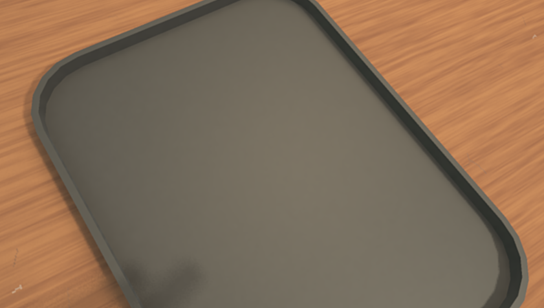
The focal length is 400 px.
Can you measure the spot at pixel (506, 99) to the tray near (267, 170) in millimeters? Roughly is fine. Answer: around 180 millimeters
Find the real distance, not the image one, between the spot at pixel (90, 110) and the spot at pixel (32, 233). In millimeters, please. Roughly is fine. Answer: around 72 millimeters
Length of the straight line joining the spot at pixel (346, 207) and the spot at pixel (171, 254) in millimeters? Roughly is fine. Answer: around 99 millimeters
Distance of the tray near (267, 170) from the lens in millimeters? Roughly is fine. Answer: around 230 millimeters
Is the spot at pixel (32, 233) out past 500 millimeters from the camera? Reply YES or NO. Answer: NO
